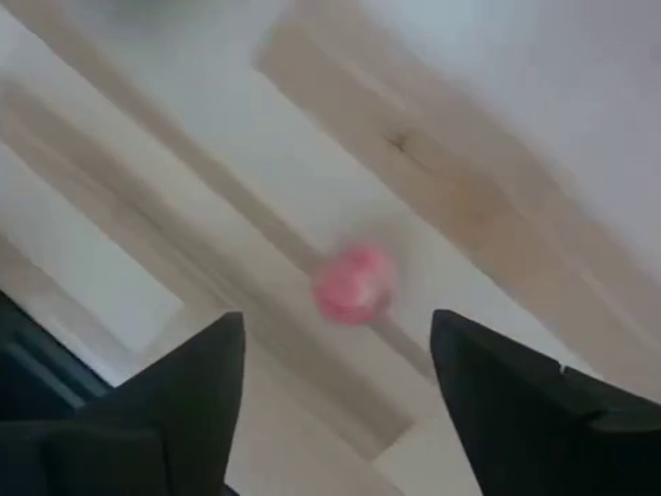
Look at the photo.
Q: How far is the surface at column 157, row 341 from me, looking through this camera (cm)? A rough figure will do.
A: 18
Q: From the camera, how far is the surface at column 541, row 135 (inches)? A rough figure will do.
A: 6
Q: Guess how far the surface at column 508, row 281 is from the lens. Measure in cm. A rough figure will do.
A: 16
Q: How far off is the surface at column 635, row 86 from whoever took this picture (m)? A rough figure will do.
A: 0.14
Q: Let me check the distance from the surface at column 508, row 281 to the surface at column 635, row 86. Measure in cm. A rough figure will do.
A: 7
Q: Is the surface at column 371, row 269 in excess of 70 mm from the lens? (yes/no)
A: yes
